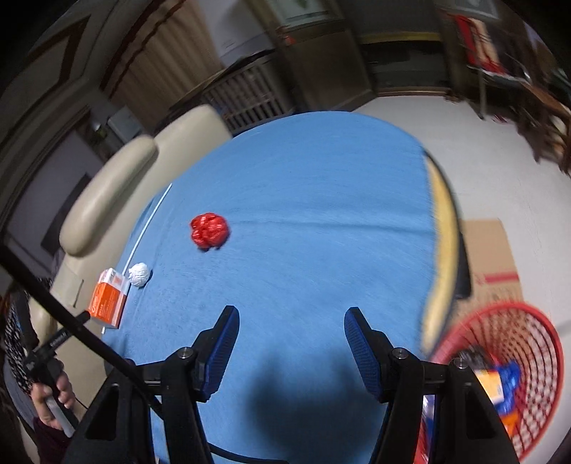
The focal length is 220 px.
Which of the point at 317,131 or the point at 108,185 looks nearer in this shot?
the point at 317,131

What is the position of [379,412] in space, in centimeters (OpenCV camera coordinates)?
(8.1, 14.5, 14.5)

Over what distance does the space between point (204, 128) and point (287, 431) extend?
1081 millimetres

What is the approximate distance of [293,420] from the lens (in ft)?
0.557

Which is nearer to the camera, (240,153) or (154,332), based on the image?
(154,332)

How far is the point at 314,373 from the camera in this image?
19.3 centimetres

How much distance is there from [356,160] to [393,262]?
21.4cm

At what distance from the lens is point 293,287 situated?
0.857 feet

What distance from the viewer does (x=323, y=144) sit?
1.401ft

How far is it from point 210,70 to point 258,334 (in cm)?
328.4

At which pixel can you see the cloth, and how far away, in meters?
(321,214), 0.310 meters

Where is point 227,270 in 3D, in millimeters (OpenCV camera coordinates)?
(-95, 30, 327)

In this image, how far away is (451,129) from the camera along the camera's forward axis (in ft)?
3.774

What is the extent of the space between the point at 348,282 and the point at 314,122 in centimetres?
47.6

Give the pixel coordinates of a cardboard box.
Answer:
(489, 261)

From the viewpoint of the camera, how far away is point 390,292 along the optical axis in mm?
208

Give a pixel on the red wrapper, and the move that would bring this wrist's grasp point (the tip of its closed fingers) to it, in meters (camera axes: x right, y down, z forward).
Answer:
(210, 231), offset (-0.132, -0.069, 0.216)

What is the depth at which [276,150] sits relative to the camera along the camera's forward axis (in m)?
0.497

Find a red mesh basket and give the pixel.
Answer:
(500, 375)

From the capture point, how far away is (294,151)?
45.8cm

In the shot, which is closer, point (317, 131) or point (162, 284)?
point (162, 284)

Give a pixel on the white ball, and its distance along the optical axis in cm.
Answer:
(139,274), 39.5 cm
